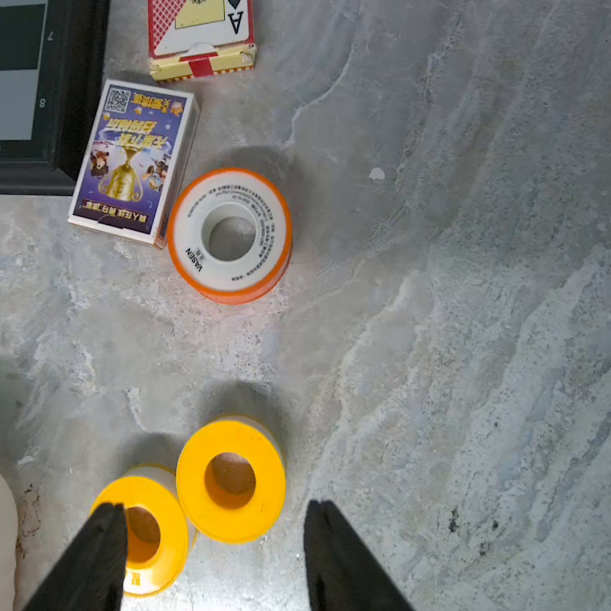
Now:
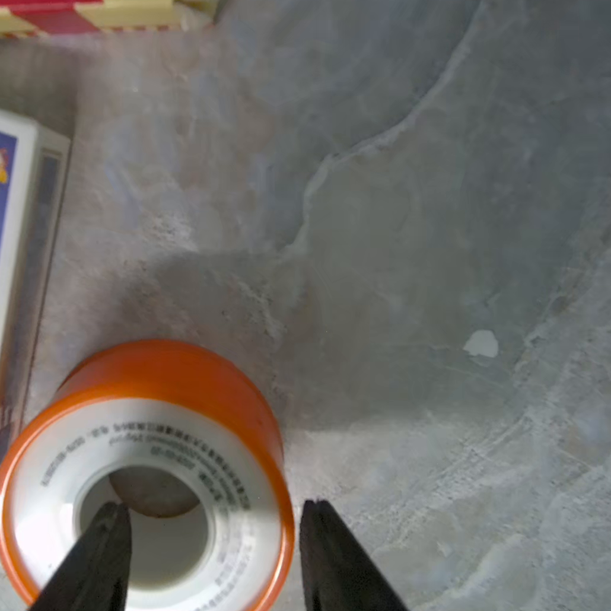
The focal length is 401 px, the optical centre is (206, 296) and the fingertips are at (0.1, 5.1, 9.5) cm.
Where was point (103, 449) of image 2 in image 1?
[213, 198]
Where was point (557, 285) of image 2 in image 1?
[405, 145]
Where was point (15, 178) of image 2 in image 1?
[184, 111]
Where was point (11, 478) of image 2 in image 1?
[177, 207]
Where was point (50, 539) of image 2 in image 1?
[189, 240]
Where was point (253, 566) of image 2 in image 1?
[275, 246]
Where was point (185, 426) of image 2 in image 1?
[246, 184]
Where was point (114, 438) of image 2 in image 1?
[217, 193]
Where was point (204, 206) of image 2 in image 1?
[251, 129]
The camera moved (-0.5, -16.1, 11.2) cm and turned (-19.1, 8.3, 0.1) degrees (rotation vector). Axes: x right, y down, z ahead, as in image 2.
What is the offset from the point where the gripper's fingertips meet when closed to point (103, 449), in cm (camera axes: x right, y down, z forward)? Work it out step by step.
Same point in image 1: (213, 198)
Lens distortion: small
Without the rotation = (213, 198) rotated by (19.1, -8.3, -0.1) degrees = (150, 35)
Shift in y = 35 - 449 = -414 px
Pixels from centre = 35 - 296 = -261 px
Depth = (focal length * move down - pixels from centre * move ahead) / shift = (401 * (-16.1) - (-261) * 11.2) / (-414) = (-6456.1 - (-2923.2)) / (-414) = -3532.9 / (-414) = 8.5 cm
Right of the camera ~ -2.2 cm
Down from the camera ~ 3.1 cm
Offset = (right, down, depth) - fingertips = (-2.2, 3.1, 8.5) - (0.1, 5.1, 9.5) = (-2.3, -2.0, -1.0) cm
If I closed now, would that point be between the fingertips? no
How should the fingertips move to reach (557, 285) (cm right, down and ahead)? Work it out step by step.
Same point in image 1: (405, 145)
Lens distortion: small, but non-square pixels can throw off triangulation
Depth ~ 10.5 cm
Right of the camera = (x - centre x) * depth / focal length = (557 - 206) * 10.5 / 401 = 9.2 cm
Down from the camera = (y - centre y) * depth / focal length = (285 - 296) * 10.5 / 401 = -0.3 cm
Offset = (right, down, depth) - fingertips = (9.2, -0.3, 10.5) - (0.1, 5.1, 9.5) = (9.1, -5.4, 1.0) cm
If I closed now, would that point be between the fingertips? no
